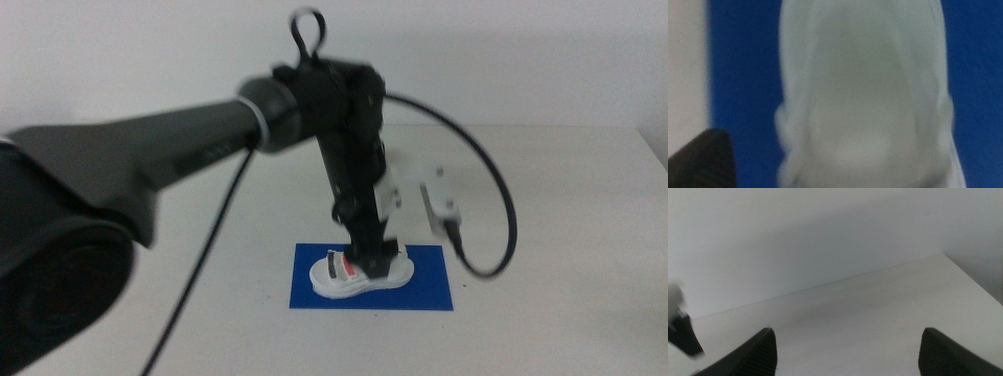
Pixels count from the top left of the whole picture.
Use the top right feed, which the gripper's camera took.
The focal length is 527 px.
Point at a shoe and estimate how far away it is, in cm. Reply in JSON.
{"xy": [865, 95], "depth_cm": 15.8}
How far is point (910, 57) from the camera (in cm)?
15.9
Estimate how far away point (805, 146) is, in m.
0.164
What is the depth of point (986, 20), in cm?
16.6
